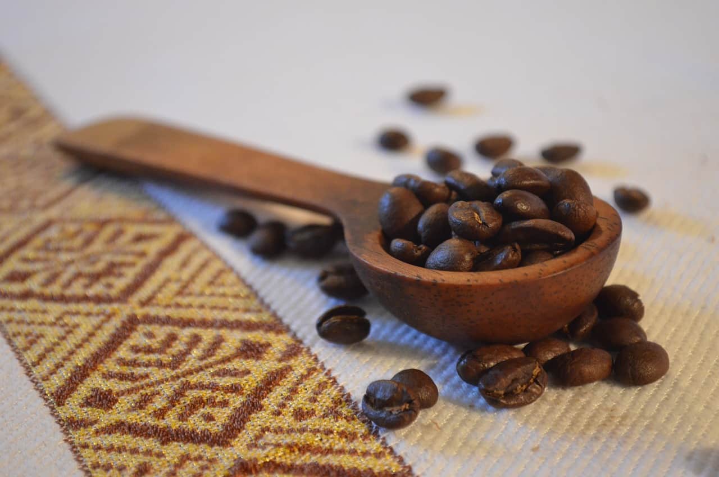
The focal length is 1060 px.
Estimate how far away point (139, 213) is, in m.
0.221
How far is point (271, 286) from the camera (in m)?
0.193
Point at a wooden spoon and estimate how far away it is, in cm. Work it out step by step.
Location: (366, 243)
Edges: (72, 131), (582, 308)
Size in the image = √((582 - 72)² + (308 - 131)²) = 540 px
Actual size ≈ 8.4 cm
Depth = focal length · actual size / size in the image = 1060 · 8.4 / 540 = 16.5 cm
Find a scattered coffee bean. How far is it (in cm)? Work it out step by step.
Location: (484, 360)
Edges: (456, 372), (518, 348)
Size in the image = √((518 - 456)² + (372 - 348)²) = 66 px
Actual size ≈ 1.0 cm
Depth = focal length · actual size / size in the image = 1060 · 1.0 / 66 = 16.1 cm
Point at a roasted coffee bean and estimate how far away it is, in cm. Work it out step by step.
Location: (537, 235)
Edges: (499, 232), (574, 238)
Size in the image = √((574 - 499)² + (238 - 232)²) = 75 px
Actual size ≈ 1.1 cm
Depth = focal length · actual size / size in the image = 1060 · 1.1 / 75 = 15.5 cm
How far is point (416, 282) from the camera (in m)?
0.158
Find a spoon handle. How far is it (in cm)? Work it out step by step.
Location: (215, 164)
Edges: (60, 135), (374, 199)
Size in the image = √((374 - 60)² + (199 - 135)²) = 320 px
Actual size ≈ 6.6 cm
Depth = focal length · actual size / size in the image = 1060 · 6.6 / 320 = 21.9 cm
